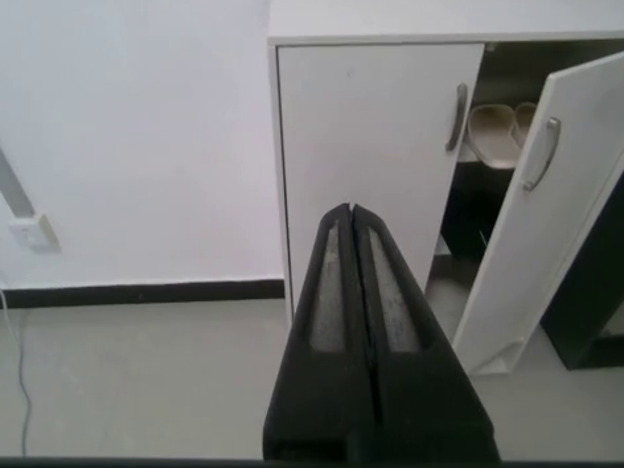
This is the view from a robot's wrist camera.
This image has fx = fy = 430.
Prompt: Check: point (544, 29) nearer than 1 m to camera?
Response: yes

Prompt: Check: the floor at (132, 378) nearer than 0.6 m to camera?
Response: no

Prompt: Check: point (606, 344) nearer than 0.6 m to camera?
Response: no

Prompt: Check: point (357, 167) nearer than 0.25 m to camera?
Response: no

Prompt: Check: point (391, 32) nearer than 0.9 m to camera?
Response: yes

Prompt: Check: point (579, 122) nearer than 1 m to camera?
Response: yes

